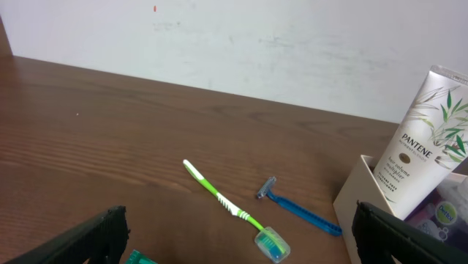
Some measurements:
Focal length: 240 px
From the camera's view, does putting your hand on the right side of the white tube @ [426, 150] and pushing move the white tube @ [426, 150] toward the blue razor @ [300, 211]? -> yes
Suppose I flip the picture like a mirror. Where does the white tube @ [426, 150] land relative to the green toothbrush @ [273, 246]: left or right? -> left
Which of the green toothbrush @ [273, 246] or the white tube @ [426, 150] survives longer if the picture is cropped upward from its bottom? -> the white tube
